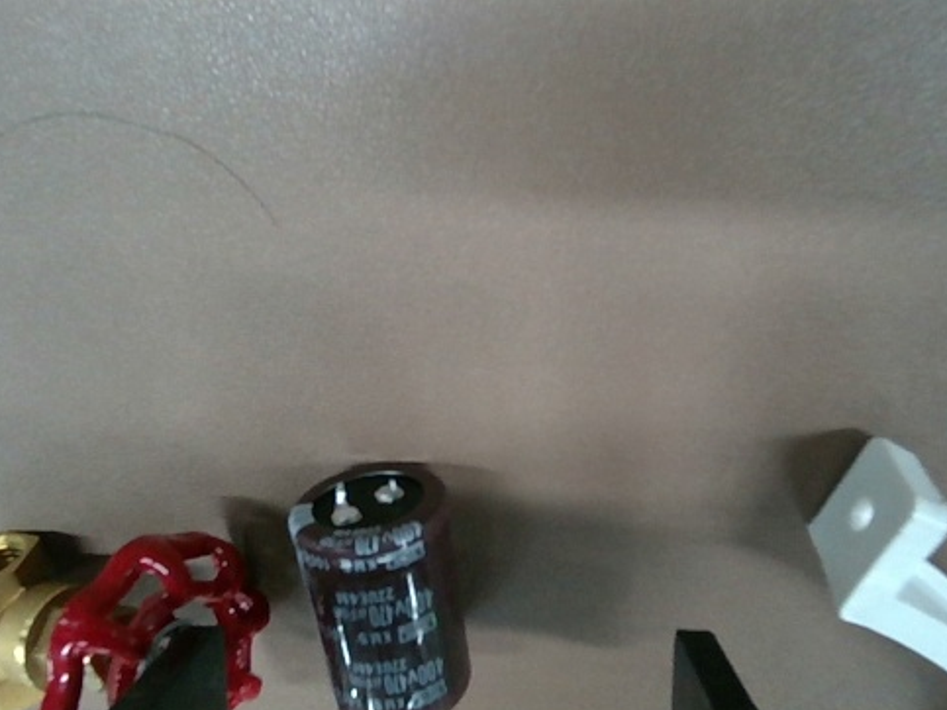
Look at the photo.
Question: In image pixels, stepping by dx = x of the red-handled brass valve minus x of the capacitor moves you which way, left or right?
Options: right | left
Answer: left

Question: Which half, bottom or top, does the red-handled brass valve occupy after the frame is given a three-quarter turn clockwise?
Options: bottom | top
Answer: bottom

